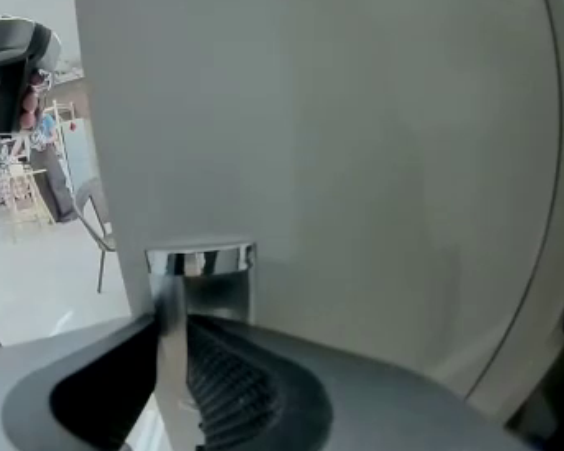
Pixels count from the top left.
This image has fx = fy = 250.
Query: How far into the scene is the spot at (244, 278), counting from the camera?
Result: 10.1 cm.
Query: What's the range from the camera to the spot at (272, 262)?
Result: 10.6 cm.
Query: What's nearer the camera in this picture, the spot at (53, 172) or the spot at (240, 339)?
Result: The spot at (240, 339).
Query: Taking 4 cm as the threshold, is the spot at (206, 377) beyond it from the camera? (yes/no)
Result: Yes.
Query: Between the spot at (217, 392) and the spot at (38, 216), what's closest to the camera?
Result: The spot at (217, 392).
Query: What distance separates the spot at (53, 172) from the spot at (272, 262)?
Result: 296.9 cm.
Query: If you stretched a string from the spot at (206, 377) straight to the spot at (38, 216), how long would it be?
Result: 342.1 cm.
